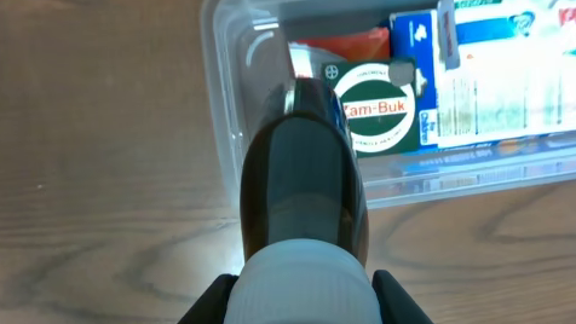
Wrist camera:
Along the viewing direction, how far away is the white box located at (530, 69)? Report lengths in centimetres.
27.8

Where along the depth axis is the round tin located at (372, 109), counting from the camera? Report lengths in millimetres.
246

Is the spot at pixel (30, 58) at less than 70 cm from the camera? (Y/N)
Y.

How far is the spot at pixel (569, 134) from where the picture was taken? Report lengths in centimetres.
30.3

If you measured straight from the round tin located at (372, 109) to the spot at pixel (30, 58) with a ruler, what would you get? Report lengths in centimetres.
25.0

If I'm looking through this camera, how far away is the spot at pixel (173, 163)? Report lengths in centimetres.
31.0

